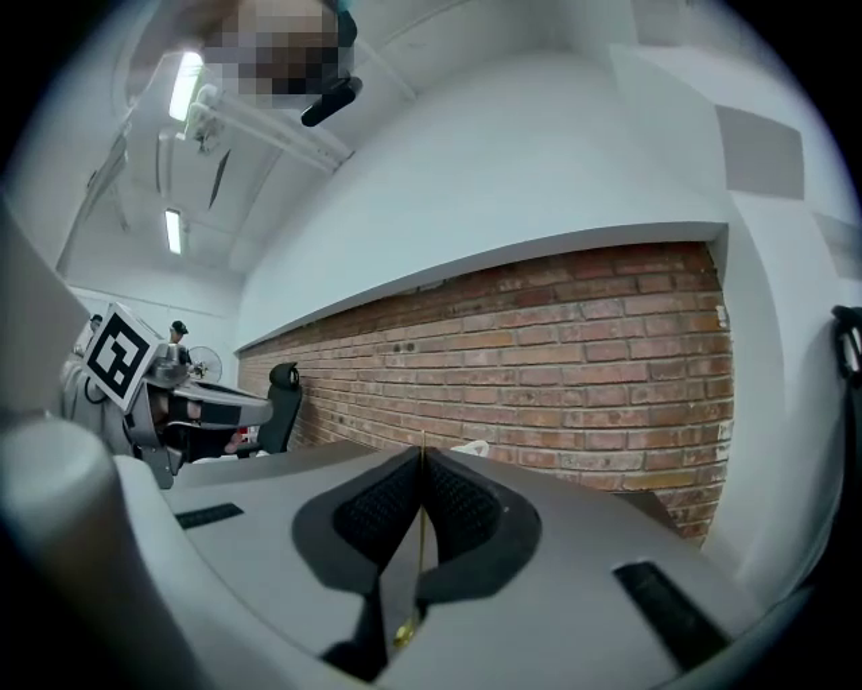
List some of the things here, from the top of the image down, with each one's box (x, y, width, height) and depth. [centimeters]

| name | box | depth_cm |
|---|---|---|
| black office chair | [237, 363, 65, 95] | 110.2 |
| white crumpled object | [451, 441, 38, 16] | 35.4 |

